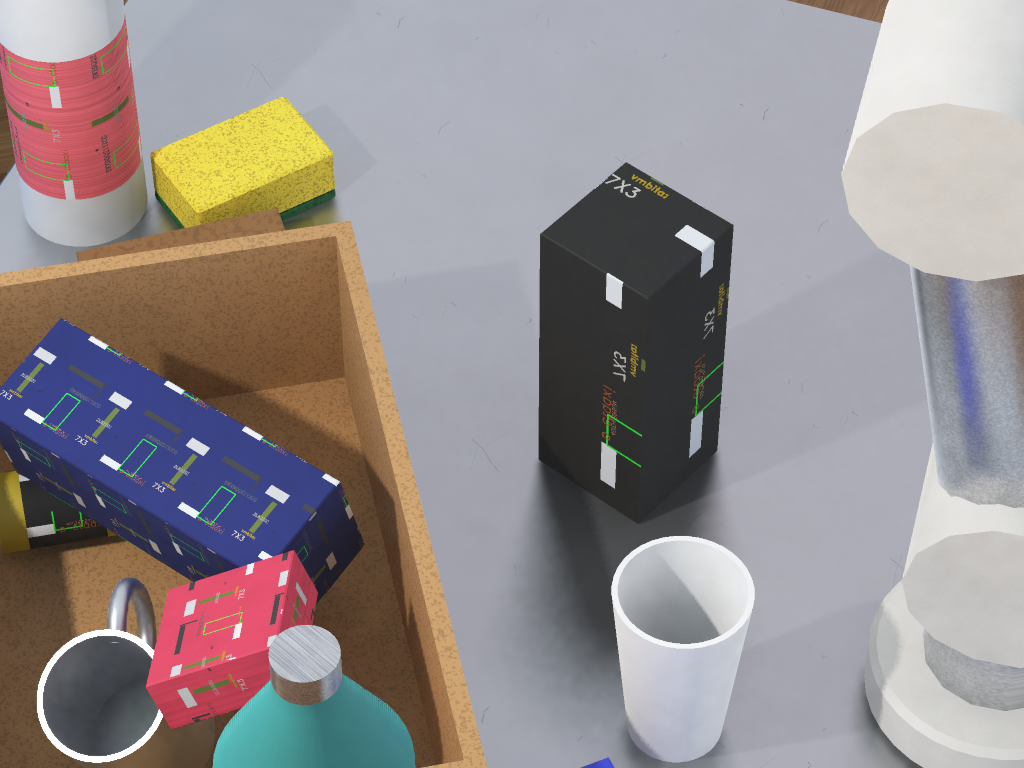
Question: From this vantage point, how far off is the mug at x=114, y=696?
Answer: approx. 1.64 meters

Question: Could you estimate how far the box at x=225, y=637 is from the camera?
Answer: approx. 1.52 meters

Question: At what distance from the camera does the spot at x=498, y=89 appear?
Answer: approx. 1.98 meters

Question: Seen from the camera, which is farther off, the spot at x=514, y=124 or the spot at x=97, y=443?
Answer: the spot at x=514, y=124

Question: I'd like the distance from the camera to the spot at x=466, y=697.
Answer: approx. 1.52 meters

